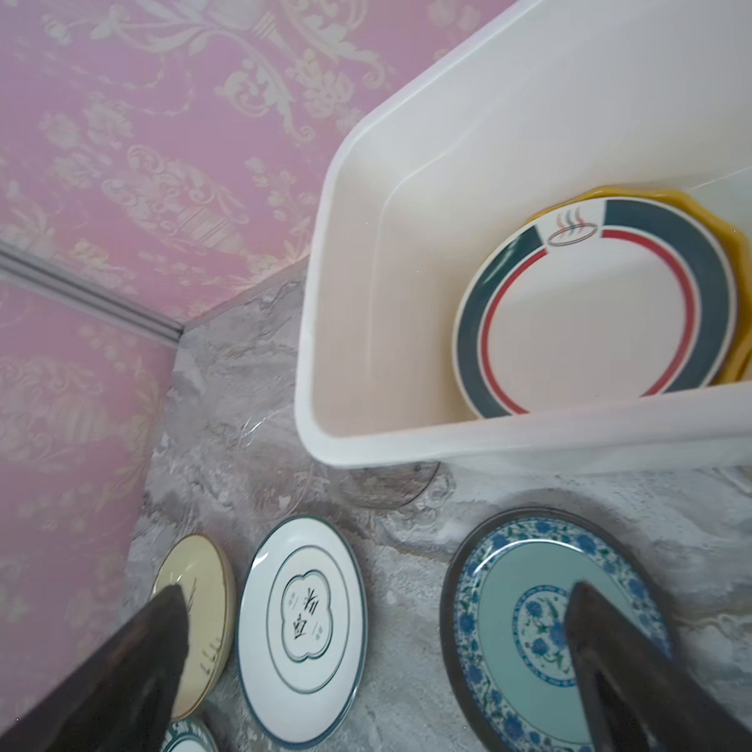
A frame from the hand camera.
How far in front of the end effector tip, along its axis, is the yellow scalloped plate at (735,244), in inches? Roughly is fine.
Something like 7 in.

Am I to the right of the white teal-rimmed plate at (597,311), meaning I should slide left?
No.

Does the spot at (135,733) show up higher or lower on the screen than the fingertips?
The spot at (135,733) is lower in the image.

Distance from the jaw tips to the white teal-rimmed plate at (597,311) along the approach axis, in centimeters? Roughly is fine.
Approx. 22 cm.

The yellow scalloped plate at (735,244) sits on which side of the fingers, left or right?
Should be right.

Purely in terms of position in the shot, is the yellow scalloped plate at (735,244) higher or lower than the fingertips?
The yellow scalloped plate at (735,244) is higher in the shot.

